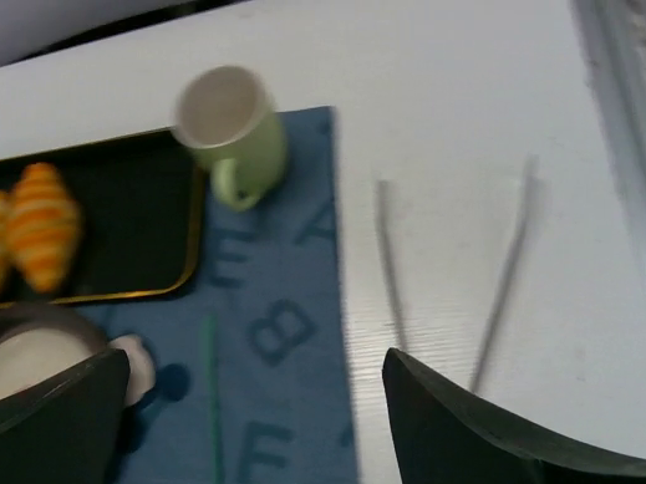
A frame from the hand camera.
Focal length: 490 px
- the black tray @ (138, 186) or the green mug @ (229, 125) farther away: the black tray
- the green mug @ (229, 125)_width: 2.9 in
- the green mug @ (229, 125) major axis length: 4.3 in
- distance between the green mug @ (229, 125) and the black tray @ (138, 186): 6.0 in
